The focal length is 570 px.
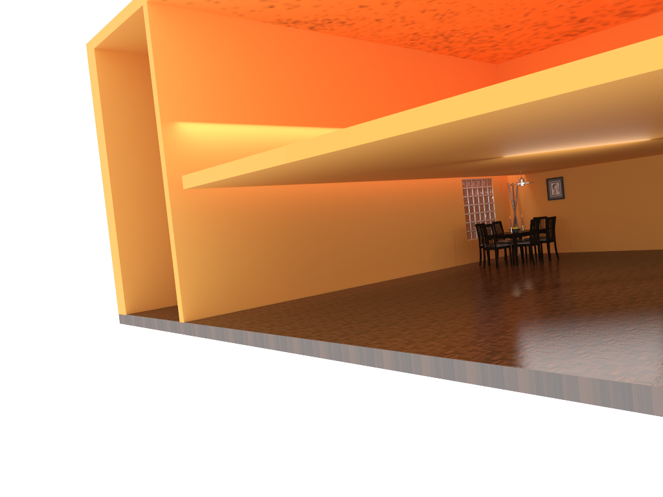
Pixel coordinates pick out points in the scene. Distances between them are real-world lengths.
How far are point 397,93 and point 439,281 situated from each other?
361 cm

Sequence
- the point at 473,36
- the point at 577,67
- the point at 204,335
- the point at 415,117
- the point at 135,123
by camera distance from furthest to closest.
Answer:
the point at 473,36
the point at 135,123
the point at 204,335
the point at 415,117
the point at 577,67

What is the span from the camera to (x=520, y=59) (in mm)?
12160

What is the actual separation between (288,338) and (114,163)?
196 inches

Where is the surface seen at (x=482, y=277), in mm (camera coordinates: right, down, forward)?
(2398, 457, 9108)

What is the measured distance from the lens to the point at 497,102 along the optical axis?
375 cm

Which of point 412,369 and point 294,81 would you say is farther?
point 294,81

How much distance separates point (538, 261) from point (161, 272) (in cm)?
673

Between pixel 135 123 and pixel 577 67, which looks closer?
pixel 577 67

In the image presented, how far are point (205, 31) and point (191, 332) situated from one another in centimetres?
412

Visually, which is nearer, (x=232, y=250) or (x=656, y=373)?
(x=656, y=373)

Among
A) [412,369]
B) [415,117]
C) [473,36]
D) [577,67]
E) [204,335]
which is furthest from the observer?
[473,36]

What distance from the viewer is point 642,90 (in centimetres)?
358

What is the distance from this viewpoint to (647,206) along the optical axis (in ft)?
34.7

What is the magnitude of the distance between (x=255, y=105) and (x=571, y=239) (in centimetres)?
714

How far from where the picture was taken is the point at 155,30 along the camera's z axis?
7469 mm

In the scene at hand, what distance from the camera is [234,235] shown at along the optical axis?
813 cm

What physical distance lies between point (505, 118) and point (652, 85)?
0.96 meters

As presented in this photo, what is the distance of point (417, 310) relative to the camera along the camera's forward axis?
6600 millimetres

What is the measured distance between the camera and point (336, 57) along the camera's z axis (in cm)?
952

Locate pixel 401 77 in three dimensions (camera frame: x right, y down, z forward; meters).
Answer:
(1.28, -3.14, 10.54)

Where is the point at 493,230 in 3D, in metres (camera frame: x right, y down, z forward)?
(2.87, -0.33, 10.19)

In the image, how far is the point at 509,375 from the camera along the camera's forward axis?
153 inches
